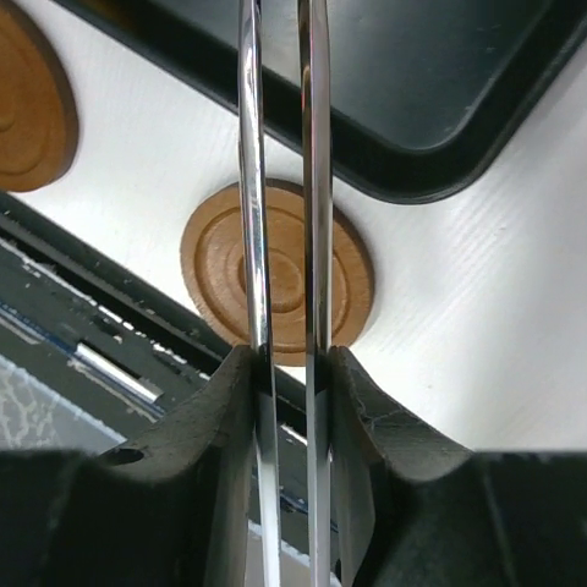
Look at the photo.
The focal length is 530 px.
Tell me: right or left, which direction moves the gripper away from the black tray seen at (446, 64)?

left

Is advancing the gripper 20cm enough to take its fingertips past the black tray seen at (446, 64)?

Yes.

